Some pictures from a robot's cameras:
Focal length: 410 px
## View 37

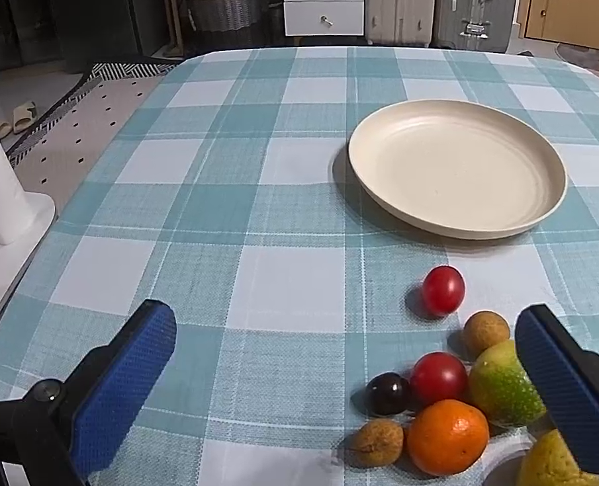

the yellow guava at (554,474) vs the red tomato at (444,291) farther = red tomato
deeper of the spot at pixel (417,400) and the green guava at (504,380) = spot at pixel (417,400)
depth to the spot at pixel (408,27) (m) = 1.605
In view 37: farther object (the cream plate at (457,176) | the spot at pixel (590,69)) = spot at pixel (590,69)
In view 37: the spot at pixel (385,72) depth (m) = 0.525
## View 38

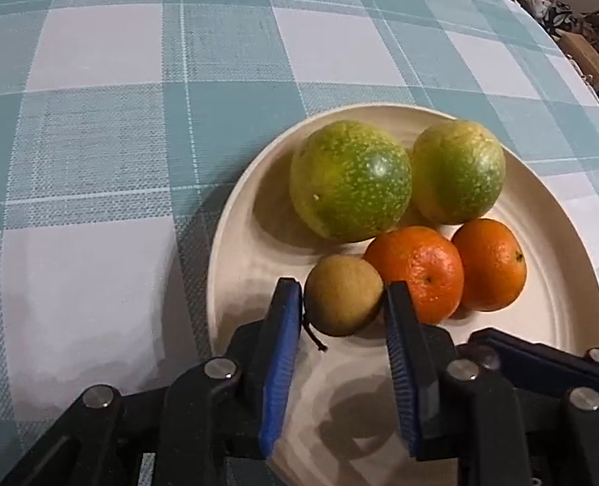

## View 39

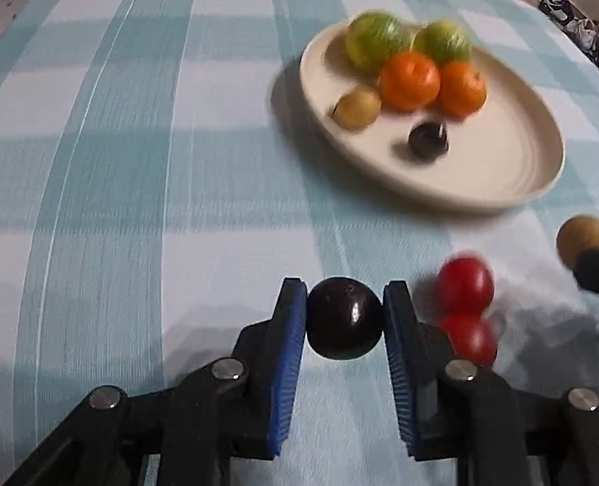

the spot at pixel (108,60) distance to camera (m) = 0.272
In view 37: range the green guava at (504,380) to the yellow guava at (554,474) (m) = 0.059
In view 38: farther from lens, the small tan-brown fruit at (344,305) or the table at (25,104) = table
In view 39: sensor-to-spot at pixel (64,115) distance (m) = 0.236
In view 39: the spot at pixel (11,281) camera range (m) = 0.173
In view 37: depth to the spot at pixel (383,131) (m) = 0.405
